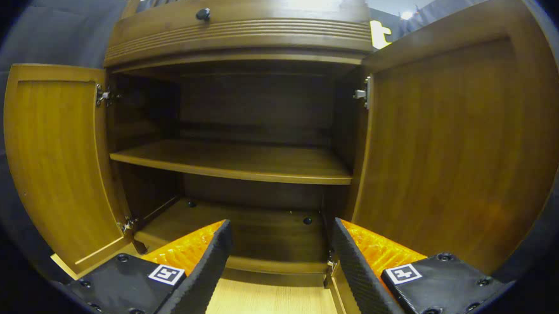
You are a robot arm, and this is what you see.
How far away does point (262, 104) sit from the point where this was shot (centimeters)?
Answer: 63.3 cm
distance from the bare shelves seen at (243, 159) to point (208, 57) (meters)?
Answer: 0.243 m
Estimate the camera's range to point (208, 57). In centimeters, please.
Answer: 28.6 cm
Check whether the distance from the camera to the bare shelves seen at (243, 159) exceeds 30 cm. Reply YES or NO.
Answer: YES
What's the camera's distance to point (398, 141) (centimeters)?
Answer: 19.1 cm
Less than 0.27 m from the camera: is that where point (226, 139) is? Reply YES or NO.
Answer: NO
